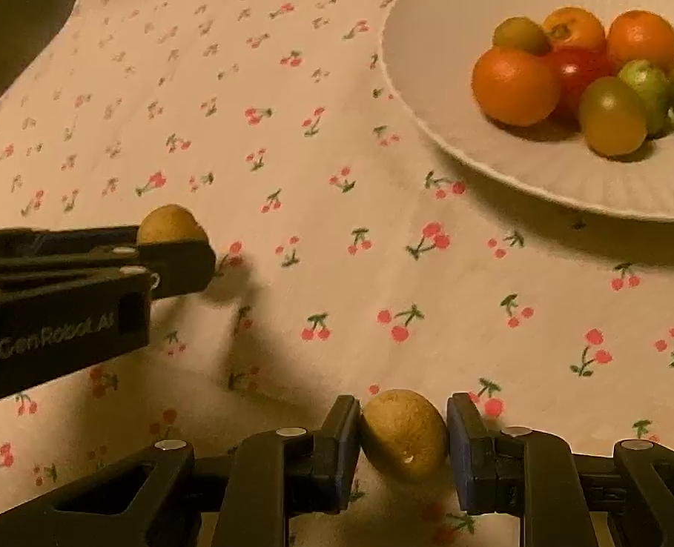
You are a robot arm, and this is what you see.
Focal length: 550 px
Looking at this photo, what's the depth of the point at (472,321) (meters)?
0.198 m
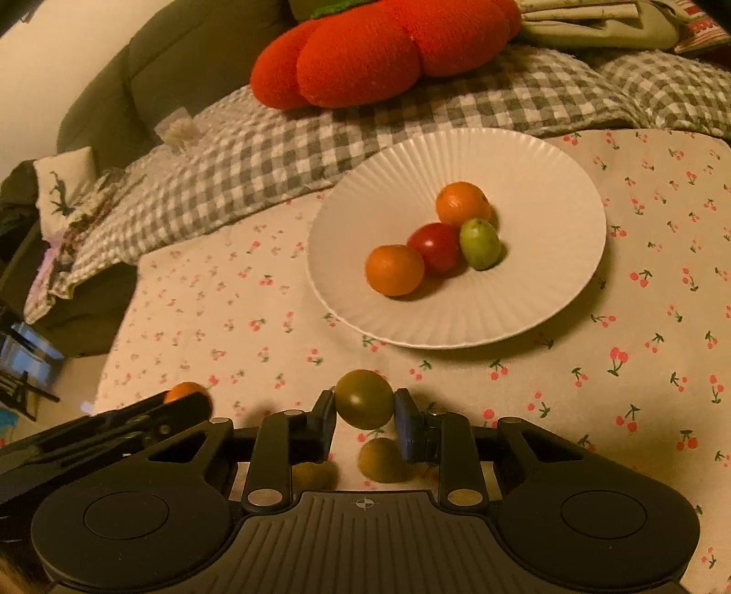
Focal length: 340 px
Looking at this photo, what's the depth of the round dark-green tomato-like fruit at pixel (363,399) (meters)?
0.132 m
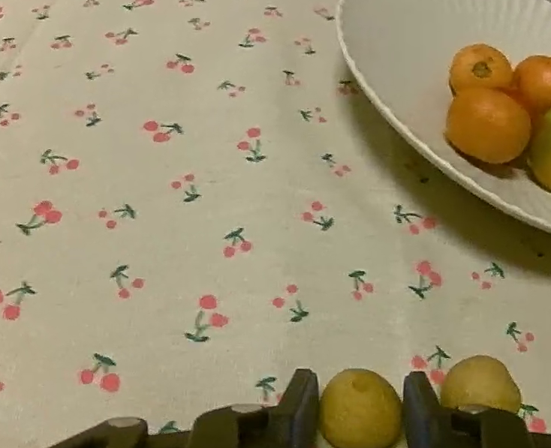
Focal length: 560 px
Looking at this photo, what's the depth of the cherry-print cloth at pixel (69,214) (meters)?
0.209 m
